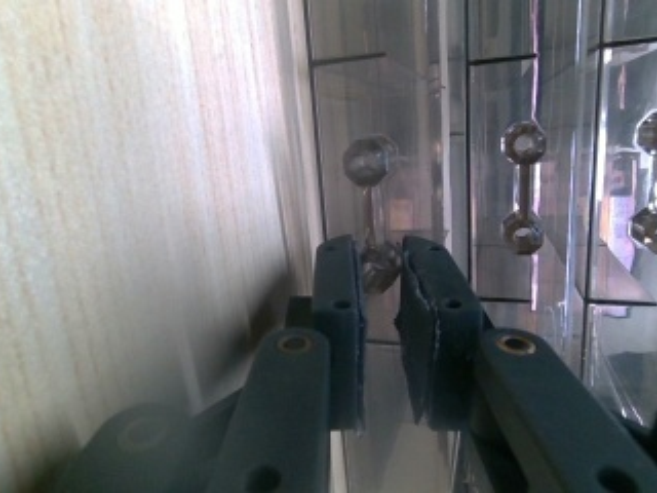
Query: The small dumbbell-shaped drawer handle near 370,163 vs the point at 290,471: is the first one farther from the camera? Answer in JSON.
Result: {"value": true}
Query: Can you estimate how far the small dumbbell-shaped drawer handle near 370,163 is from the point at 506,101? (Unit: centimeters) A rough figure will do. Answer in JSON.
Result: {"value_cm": 4}
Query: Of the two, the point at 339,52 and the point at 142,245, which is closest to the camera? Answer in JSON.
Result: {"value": "point at 142,245"}
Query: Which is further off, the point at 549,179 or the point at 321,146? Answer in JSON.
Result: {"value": "point at 549,179"}
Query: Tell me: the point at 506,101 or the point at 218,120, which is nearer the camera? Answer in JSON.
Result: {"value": "point at 218,120"}
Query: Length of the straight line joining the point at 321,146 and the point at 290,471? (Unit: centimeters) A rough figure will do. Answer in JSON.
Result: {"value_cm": 7}
